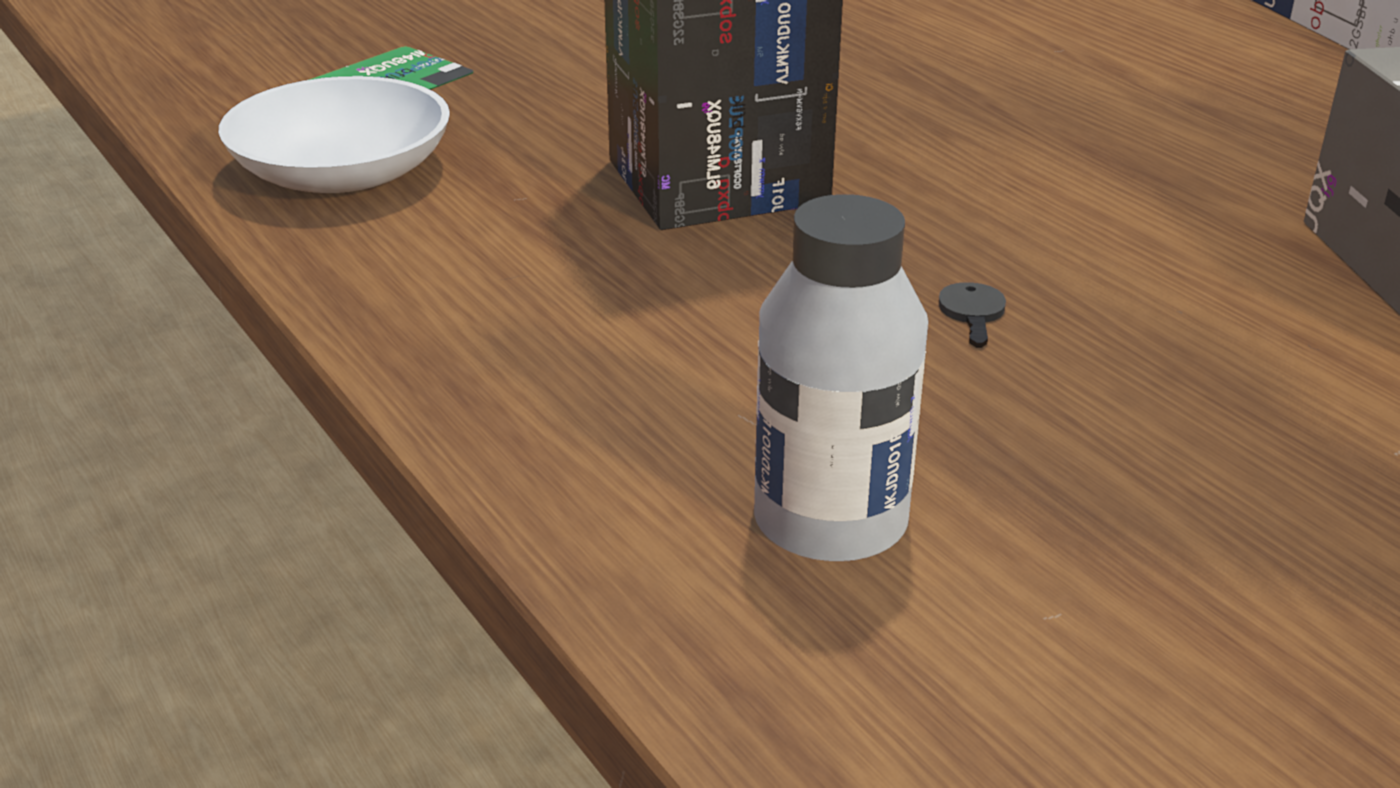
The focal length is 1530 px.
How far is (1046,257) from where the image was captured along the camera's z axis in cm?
60.6

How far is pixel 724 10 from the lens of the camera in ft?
1.910

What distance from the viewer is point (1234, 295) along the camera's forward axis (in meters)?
0.581

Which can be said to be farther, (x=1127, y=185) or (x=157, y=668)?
(x=157, y=668)

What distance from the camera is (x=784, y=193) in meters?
0.635

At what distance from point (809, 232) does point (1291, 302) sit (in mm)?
259

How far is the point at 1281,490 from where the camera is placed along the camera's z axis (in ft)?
1.570

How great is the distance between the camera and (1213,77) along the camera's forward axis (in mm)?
766

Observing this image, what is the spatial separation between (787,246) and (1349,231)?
0.220 metres

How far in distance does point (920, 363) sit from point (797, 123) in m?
0.218

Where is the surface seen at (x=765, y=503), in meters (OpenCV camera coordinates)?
(0.019, 0.032, 0.453)

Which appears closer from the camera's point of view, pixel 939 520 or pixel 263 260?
pixel 939 520

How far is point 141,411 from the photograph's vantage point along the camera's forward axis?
1.722 metres

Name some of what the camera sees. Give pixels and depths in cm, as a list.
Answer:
- bottle (839,384): 41.5 cm
- bowl (335,132): 69.3 cm

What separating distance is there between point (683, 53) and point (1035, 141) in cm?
19.7

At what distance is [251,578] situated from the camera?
148.1 centimetres

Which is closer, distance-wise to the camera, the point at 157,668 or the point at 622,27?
the point at 622,27

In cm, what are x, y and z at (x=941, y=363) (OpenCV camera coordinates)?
(8.5, -1.1, 54.0)
